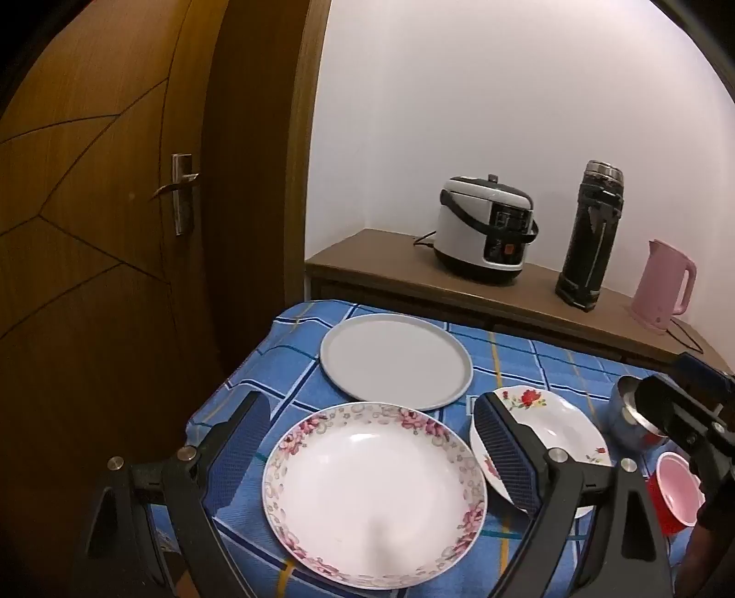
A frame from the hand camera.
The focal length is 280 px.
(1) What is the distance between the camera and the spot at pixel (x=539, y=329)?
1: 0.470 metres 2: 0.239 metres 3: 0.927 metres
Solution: 1
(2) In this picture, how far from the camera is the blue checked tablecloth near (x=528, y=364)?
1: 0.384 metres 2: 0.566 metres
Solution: 1
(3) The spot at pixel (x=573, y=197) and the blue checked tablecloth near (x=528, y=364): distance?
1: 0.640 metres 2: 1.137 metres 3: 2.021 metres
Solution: 1
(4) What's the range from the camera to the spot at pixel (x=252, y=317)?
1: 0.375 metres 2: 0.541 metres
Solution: 2
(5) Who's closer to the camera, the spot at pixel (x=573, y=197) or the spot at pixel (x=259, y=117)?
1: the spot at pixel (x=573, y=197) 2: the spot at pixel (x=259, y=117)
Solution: 2
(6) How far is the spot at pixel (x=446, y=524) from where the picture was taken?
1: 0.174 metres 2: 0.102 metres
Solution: 1
